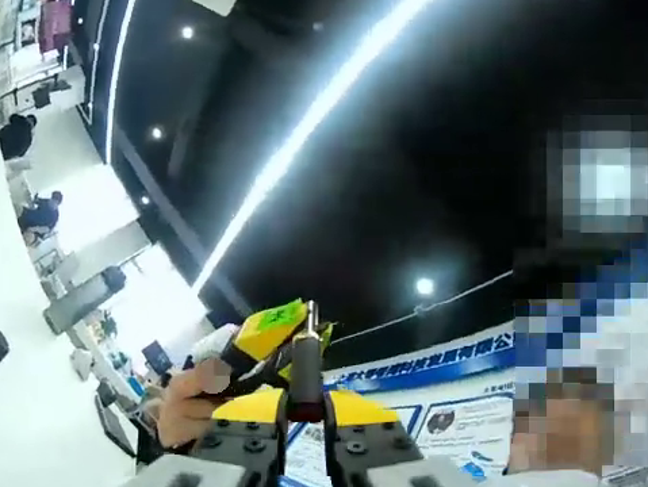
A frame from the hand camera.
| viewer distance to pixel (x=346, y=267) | 271 cm |
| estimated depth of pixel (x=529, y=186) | 158 cm |
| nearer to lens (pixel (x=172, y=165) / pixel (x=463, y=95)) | pixel (x=463, y=95) |
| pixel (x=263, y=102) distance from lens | 231 cm |
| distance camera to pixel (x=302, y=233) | 280 cm |
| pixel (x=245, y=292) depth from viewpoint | 374 cm |
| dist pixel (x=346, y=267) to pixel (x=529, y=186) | 178 cm |
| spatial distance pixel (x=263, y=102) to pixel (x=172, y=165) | 183 cm |
